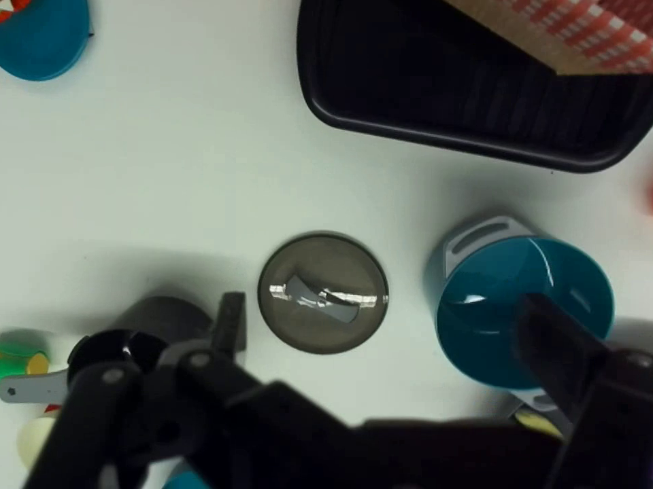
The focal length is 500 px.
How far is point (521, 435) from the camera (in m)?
0.09
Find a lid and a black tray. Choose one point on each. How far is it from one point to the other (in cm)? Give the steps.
Lid: pixel (323, 286), depth ≈ 43.4 cm
Black tray: pixel (413, 77), depth ≈ 37.5 cm
Difference across the image ≈ 17.4 cm
Depth difference = 43.4 - 37.5 = 5.9 cm
Straight-line distance = sqrt(difference across the image^2 + depth difference^2) = sqrt(17.4^2 + 5.9^2) = 18.4 cm
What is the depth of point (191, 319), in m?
0.41
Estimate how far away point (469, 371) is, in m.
0.36
